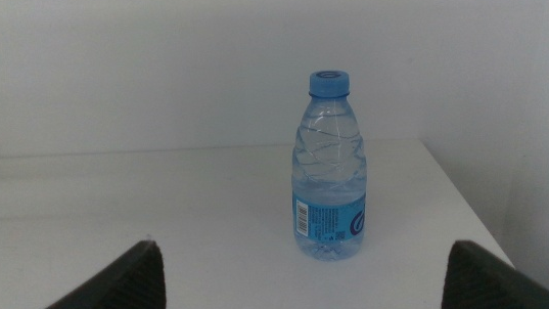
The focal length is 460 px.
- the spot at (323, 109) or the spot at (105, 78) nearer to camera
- It looks like the spot at (323, 109) is nearer.
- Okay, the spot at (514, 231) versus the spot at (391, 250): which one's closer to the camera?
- The spot at (391, 250) is closer to the camera.
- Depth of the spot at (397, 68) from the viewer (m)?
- That's 0.609 m.
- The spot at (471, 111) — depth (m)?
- It's roughly 0.637 m from the lens.
